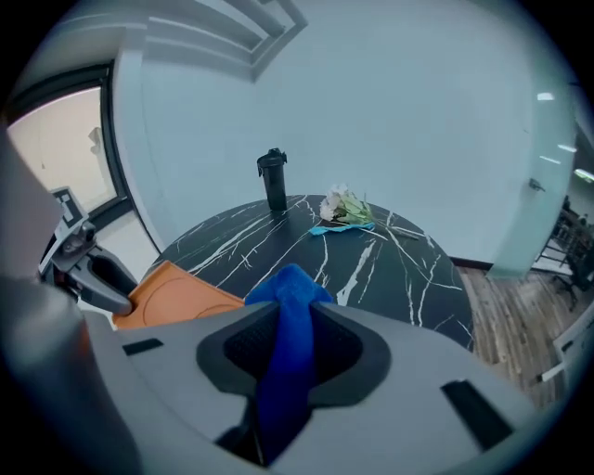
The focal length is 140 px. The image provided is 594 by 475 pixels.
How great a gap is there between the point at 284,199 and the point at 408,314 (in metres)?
0.491

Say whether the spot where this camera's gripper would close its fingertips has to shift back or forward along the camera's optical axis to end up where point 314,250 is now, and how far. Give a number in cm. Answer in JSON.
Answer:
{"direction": "forward", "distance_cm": 20.1}

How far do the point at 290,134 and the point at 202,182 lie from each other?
1.702 feet

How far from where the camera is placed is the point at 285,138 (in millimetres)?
601

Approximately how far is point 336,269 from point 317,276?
0.040m

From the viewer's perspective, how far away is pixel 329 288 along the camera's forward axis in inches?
8.66

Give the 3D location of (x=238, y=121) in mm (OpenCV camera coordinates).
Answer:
(-293, -582, 565)

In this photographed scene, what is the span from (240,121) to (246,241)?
64.3 cm

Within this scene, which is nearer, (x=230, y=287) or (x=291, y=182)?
(x=230, y=287)

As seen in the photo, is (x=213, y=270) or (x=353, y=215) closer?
(x=213, y=270)

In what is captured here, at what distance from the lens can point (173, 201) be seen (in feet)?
1.872

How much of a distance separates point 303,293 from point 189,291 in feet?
0.496

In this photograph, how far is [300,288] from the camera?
0.107 metres

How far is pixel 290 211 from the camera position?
20.03 inches

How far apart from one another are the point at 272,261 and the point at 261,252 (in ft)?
0.141

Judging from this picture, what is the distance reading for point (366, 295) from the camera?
0.198 meters

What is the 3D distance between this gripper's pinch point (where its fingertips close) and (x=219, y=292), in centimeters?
9.4

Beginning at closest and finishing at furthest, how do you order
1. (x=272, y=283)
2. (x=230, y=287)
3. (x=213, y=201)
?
(x=272, y=283)
(x=230, y=287)
(x=213, y=201)

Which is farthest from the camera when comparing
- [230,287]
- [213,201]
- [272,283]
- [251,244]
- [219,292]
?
[213,201]

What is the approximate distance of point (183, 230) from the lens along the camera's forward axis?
63.9 centimetres

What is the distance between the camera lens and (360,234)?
0.340 meters

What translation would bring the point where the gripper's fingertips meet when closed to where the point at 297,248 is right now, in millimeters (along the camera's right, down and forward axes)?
(9, -23, 213)

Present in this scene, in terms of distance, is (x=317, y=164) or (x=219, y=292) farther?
(x=317, y=164)

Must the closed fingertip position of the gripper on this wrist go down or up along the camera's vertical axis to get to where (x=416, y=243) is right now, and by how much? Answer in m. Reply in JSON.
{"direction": "up", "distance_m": 0.033}

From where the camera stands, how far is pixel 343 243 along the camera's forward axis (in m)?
0.316

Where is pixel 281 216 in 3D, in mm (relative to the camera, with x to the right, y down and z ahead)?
(-51, -64, 473)

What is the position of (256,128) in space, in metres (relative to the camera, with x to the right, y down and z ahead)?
(-0.198, -0.529, 0.580)
